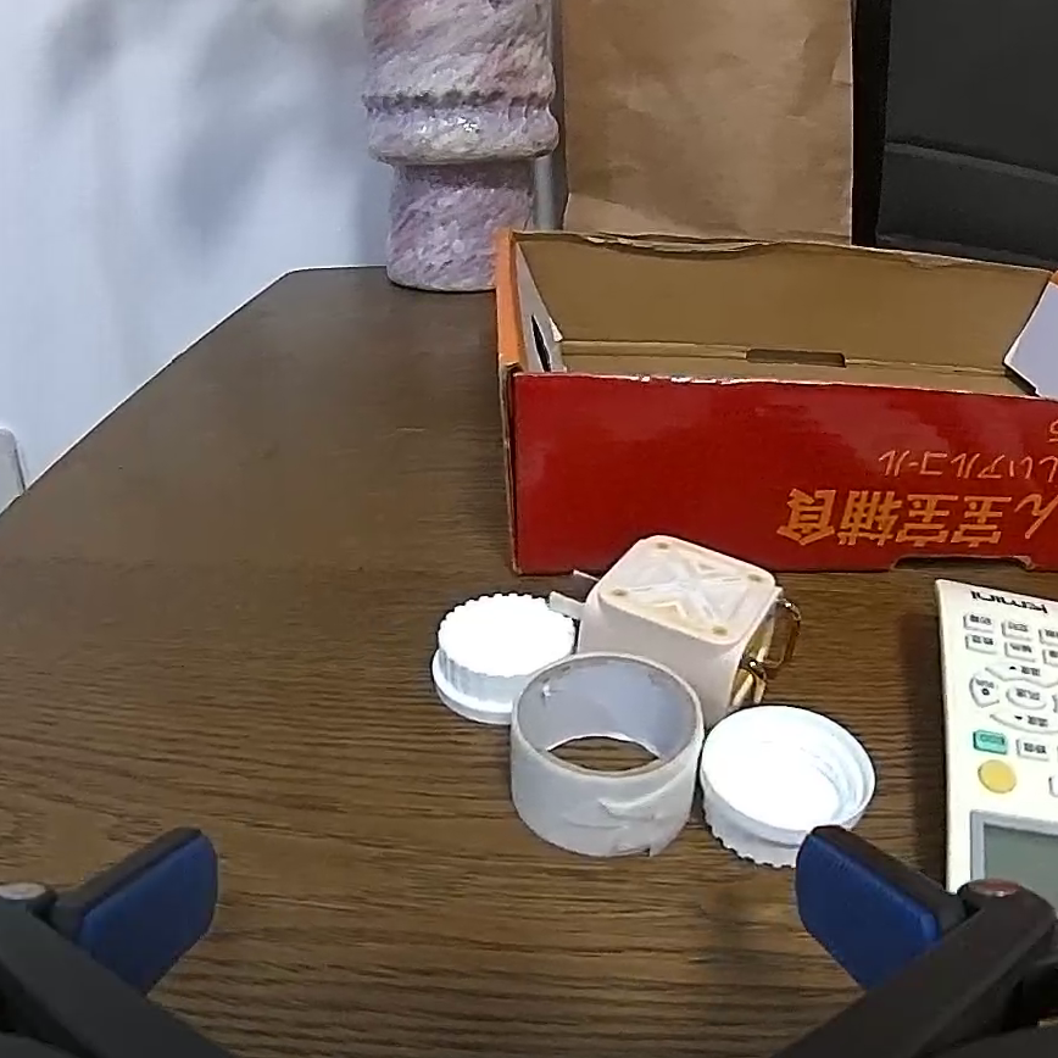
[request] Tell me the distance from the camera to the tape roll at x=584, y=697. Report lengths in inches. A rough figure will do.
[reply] Seen from the camera, the tape roll at x=584, y=697 lies at a depth of 9 inches.
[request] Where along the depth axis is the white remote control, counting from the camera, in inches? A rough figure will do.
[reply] The white remote control has a depth from the camera of 8 inches.
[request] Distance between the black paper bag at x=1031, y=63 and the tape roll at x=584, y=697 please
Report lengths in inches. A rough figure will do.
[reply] From the black paper bag at x=1031, y=63 to the tape roll at x=584, y=697 it is 22 inches.
